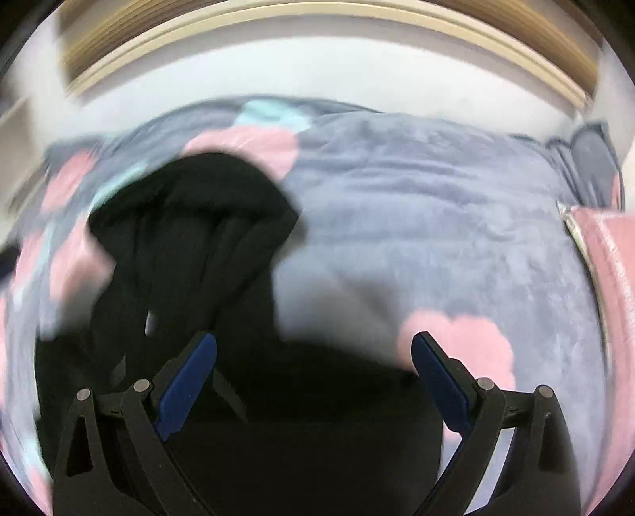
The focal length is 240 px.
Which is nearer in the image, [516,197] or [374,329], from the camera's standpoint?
[374,329]

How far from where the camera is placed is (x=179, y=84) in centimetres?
39.0

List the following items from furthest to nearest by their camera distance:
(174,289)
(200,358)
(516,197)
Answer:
(516,197)
(174,289)
(200,358)

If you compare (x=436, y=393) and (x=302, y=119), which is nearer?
(x=436, y=393)

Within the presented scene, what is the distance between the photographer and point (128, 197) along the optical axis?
22.4 cm

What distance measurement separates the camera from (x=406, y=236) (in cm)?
28.6

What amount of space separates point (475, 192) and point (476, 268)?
0.145 metres

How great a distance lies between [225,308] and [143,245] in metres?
0.130

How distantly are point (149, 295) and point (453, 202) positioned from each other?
40.6cm

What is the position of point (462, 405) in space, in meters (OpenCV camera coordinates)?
(0.049, 0.048, 0.061)

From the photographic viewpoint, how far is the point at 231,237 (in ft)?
0.727

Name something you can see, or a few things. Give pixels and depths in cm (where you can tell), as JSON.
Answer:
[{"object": "pink pillow", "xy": [611, 254]}, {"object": "garment", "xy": [190, 246], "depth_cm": 22.1}]

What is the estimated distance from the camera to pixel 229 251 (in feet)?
0.716

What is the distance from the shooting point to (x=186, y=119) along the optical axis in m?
0.421

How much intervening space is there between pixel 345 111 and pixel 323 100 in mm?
57

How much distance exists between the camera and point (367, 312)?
0.237 meters

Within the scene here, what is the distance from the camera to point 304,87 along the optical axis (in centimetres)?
42.4

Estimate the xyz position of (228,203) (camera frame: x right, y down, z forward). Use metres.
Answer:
(-0.090, -0.059, 0.226)
